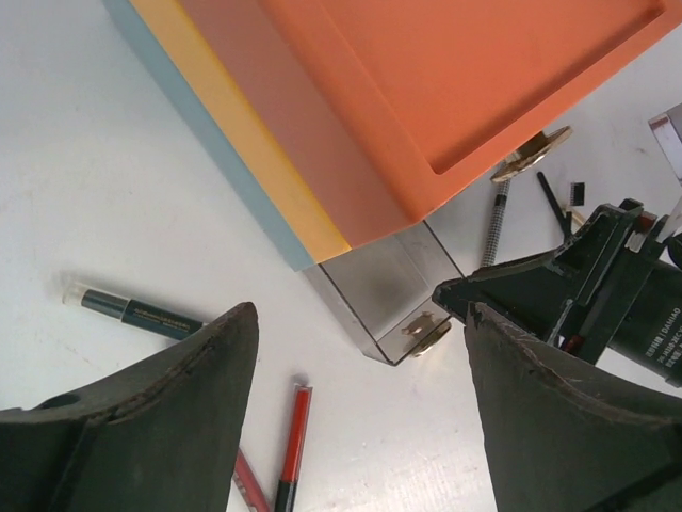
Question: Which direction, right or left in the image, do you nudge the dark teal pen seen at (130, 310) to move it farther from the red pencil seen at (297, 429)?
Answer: left

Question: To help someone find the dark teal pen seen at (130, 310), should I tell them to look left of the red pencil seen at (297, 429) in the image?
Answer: yes

